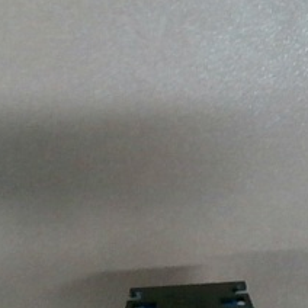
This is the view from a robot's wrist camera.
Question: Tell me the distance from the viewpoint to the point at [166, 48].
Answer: 17.8 centimeters

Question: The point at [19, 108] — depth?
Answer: 18.1 centimeters

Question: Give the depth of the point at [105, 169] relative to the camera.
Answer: 18.2 centimeters

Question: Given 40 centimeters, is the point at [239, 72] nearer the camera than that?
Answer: yes

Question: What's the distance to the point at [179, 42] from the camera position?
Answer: 17.7 centimeters

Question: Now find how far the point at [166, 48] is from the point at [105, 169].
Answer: 4.2 centimeters

